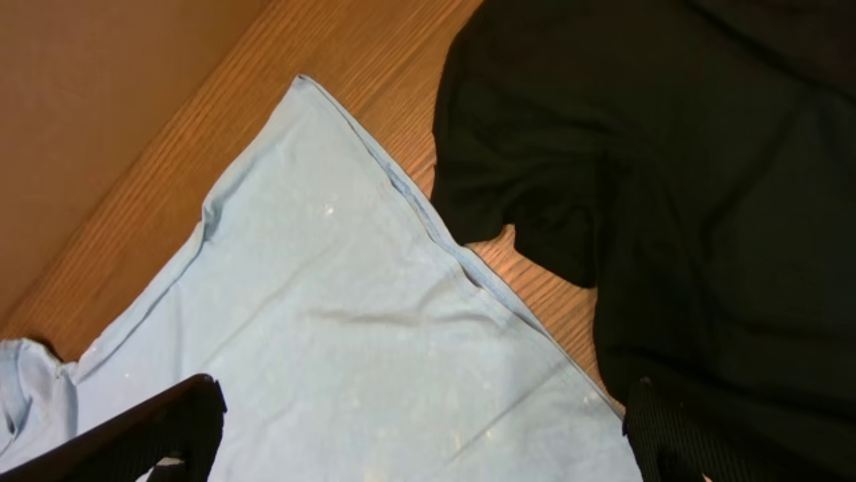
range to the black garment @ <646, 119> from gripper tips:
0.343 m
